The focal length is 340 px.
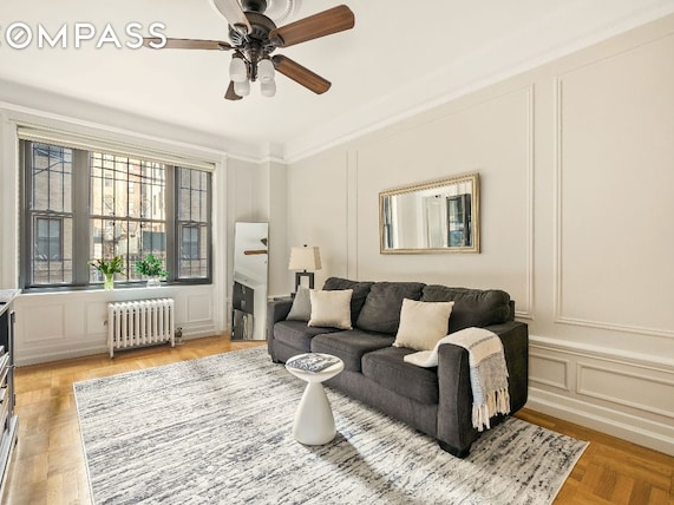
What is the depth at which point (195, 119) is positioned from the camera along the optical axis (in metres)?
4.33

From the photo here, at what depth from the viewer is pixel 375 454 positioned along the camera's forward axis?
204 centimetres

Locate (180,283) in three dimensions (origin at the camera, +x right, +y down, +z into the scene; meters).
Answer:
(-2.26, 0.45, 4.83)

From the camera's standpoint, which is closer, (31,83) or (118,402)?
(118,402)

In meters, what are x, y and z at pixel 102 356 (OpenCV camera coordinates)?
(-2.80, 1.24, 3.99)

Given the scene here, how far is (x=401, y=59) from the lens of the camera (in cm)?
301

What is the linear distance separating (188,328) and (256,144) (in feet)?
9.74

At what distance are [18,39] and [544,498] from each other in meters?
4.71

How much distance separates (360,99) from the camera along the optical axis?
3.80 m

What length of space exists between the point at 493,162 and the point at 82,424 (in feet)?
12.5

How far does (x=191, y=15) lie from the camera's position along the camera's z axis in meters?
2.40

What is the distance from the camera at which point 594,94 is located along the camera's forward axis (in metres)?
2.41

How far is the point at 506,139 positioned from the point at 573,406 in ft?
6.95

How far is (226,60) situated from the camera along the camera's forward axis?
301 cm

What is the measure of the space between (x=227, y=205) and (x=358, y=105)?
2411mm

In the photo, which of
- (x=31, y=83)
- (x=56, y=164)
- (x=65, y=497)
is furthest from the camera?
(x=56, y=164)

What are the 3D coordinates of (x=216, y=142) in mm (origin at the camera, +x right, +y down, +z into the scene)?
(-1784, -1633, 4983)

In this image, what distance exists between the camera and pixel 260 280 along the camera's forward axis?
508 cm

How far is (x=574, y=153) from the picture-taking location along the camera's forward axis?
98.4 inches

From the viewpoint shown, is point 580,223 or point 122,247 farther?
point 122,247

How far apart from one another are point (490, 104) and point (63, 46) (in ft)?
11.8

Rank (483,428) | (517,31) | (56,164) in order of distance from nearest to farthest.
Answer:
(483,428)
(517,31)
(56,164)

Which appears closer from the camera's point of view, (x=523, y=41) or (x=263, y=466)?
(x=263, y=466)
